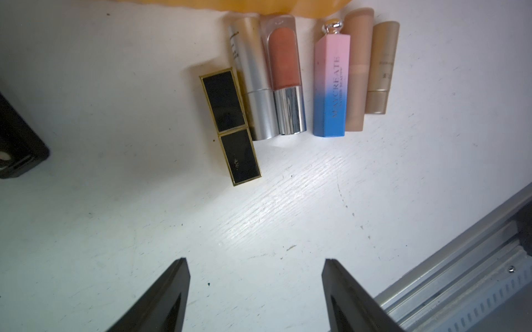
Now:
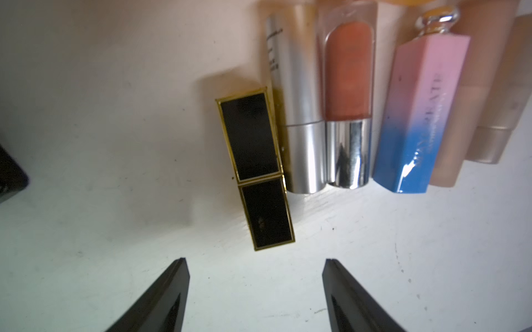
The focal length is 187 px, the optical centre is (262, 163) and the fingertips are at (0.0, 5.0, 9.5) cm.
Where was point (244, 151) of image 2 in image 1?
[220, 111]
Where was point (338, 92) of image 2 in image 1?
[279, 70]
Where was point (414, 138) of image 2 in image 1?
[329, 98]
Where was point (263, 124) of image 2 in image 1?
[232, 92]
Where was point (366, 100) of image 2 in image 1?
[296, 75]
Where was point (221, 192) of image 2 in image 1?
[206, 152]
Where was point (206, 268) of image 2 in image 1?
[197, 218]
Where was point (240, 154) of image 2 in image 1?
[218, 112]
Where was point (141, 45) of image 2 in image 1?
[142, 46]
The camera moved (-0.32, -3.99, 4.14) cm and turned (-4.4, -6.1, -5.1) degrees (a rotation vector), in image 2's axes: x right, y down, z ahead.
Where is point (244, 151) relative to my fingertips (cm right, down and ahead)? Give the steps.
Same point in image 1: (220, 111)
Lens distortion: small, but non-square pixels can throw off triangulation
Depth ≈ 8.6 cm
Right of the camera = (x - centre x) * depth / focal length = (244 - 262) * 8.6 / 187 = -0.8 cm
Down from the camera = (y - centre y) * depth / focal length = (151 - 163) * 8.6 / 187 = -0.6 cm
From the fingertips = (right, down, depth) - fingertips = (-0.8, -0.6, 8.6) - (0.0, 5.0, 9.5) = (-0.8, -5.6, -0.9) cm
Between the fingers? no
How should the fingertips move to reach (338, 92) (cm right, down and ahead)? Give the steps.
Same point in image 1: (279, 70)
Lens distortion: small, but non-square pixels can throw off triangulation
Depth ≈ 8.6 cm
Right of the camera ≈ 3.5 cm
Down from the camera ≈ -3.0 cm
From the fingertips = (right, down, depth) - fingertips = (3.5, -3.0, 8.6) - (0.0, 5.0, 9.5) = (3.5, -8.0, -0.9) cm
Between the fingers? no
